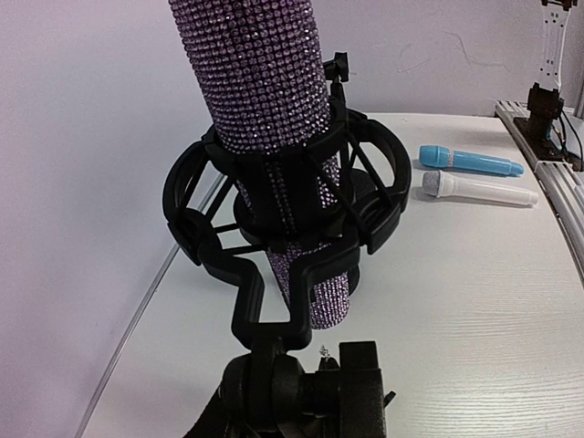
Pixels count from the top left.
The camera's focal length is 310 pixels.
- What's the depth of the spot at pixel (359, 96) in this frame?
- About 840 mm
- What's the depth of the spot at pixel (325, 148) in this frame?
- About 92 mm
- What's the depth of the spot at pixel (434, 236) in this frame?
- About 462 mm
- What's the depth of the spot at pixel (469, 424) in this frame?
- About 249 mm
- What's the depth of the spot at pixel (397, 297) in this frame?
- About 400 mm
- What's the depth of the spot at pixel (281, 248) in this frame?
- About 111 mm
